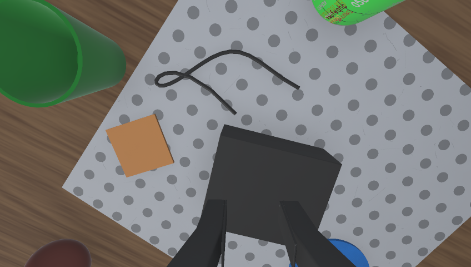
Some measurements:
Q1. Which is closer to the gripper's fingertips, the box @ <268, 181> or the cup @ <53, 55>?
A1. box

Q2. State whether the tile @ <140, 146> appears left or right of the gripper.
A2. left

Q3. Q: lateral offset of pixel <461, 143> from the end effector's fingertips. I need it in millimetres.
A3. 246 right

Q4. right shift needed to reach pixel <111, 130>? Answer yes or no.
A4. no

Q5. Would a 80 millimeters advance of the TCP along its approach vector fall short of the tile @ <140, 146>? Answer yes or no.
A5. yes

